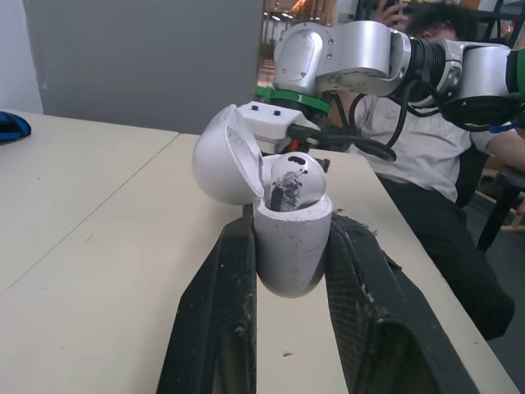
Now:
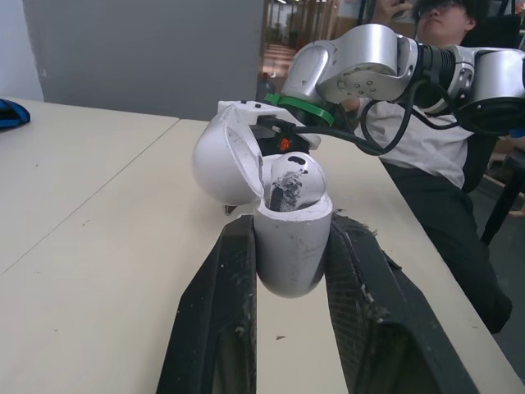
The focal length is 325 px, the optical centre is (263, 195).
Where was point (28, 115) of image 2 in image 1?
[29, 128]
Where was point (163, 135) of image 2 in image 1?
[163, 150]
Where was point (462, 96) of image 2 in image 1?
moved
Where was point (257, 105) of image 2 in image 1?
moved
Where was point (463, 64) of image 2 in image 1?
moved
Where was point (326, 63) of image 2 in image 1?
moved
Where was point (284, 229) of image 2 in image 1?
moved
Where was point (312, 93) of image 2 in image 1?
moved
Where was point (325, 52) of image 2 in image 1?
moved
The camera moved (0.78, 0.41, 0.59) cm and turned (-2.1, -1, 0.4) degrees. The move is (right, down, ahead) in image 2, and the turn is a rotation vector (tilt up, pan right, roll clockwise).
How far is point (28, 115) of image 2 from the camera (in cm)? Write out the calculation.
Same point in image 1: (29, 128)
Lens distortion: small
Without the rotation = (29, 128) rotated by (2.1, 1, -0.4) degrees = (35, 118)
Shift in x = 35 − 28 = 7 px, too small to triangulate
Depth ≈ 54.9 cm
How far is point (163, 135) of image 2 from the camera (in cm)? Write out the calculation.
Same point in image 1: (163, 150)
Lens distortion: small
Without the rotation = (163, 150) rotated by (2.1, 1, -0.4) degrees = (168, 139)
Shift in x = 168 − 163 = 5 px, too small to triangulate
Depth ≈ 55.5 cm
